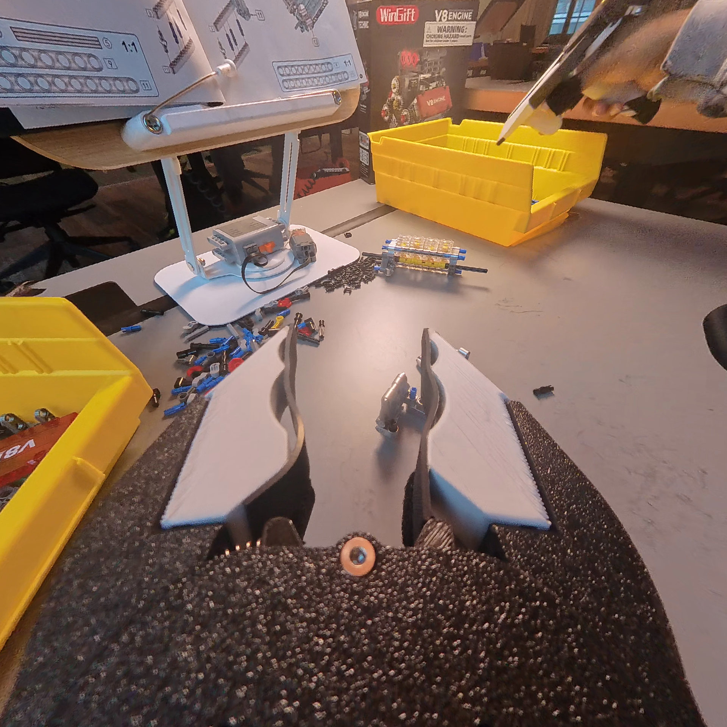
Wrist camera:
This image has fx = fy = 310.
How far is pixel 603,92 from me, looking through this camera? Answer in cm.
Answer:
approximately 37.2 cm
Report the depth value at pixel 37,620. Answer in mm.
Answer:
approximately 152 mm
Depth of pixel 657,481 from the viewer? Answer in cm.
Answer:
approximately 19.6 cm
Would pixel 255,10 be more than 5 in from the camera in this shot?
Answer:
yes
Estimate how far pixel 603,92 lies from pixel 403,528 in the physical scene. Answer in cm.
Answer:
approximately 54.0 cm
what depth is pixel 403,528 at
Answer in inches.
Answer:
approximately 7.0 in
